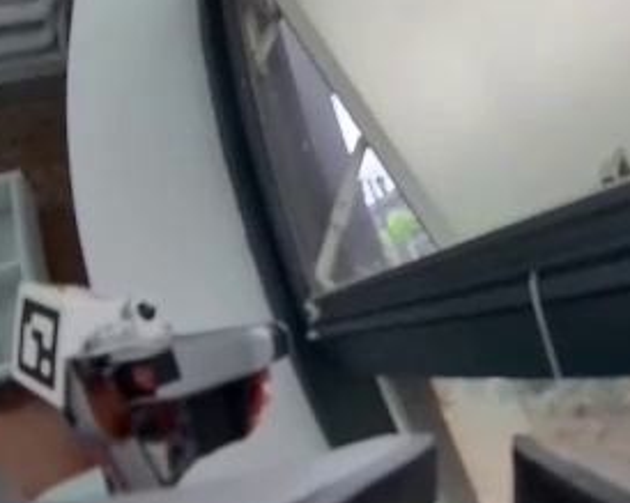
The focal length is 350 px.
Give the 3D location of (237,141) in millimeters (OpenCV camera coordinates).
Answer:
(-136, -184, 616)

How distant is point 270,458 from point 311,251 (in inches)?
13.46

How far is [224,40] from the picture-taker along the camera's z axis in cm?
64.0

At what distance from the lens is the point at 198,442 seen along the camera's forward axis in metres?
0.251

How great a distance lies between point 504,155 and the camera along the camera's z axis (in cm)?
50.3

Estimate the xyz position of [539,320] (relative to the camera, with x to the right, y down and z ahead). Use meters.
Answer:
(0.148, 0.048, 0.198)

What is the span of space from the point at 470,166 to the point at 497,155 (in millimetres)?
63

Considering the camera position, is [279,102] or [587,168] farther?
[279,102]

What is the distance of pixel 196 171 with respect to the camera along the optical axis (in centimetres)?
62.0

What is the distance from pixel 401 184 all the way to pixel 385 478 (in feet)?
2.121

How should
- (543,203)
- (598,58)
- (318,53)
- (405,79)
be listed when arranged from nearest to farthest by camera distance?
(598,58), (543,203), (405,79), (318,53)

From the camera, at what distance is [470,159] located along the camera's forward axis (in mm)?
563

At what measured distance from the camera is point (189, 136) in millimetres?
630

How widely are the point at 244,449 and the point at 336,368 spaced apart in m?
0.194

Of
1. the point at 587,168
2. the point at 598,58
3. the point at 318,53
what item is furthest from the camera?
the point at 318,53

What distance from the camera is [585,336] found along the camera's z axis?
0.176 metres

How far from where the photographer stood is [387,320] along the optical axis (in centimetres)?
37.0

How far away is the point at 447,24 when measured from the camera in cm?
46.9

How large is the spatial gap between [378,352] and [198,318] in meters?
0.292

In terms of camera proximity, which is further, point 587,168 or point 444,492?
point 444,492

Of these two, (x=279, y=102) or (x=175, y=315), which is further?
(x=279, y=102)

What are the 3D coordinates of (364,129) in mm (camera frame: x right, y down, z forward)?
(86, -240, 675)

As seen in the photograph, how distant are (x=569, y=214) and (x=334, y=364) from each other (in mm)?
451
